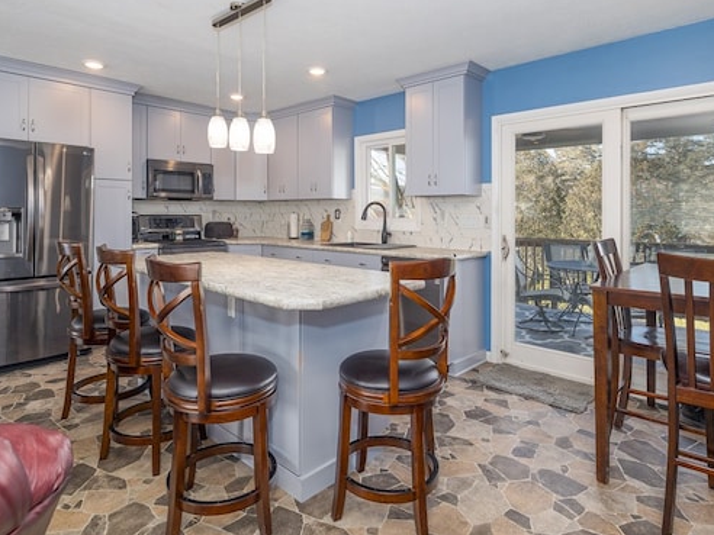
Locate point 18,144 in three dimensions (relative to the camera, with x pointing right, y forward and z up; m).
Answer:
(-2.65, 3.78, 0.96)

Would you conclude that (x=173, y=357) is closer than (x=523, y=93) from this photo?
Yes

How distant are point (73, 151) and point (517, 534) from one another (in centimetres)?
420

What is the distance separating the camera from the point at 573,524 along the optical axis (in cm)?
193

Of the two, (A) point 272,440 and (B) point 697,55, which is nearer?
(A) point 272,440

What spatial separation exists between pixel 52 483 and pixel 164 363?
113cm

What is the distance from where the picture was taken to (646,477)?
2.27 m

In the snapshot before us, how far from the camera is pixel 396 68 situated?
158 inches

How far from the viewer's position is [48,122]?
4.04 meters

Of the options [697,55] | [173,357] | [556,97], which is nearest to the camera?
[173,357]

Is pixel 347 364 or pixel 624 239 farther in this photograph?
pixel 624 239

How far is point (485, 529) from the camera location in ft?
6.20

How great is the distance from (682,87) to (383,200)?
107 inches

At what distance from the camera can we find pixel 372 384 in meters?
1.74

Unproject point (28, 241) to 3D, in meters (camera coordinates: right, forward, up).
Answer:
(-2.62, 3.85, 0.21)

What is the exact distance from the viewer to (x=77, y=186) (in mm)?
4064

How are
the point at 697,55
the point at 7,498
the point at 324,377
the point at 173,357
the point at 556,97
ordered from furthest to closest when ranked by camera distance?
the point at 556,97, the point at 697,55, the point at 324,377, the point at 173,357, the point at 7,498

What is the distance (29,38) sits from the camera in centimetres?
338

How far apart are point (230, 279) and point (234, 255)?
1.22 metres

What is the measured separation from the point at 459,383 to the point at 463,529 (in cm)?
174

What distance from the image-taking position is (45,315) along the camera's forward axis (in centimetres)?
396

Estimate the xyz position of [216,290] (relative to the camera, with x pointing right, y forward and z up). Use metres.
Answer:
(-0.59, 2.02, -0.10)

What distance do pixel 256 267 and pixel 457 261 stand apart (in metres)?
1.76
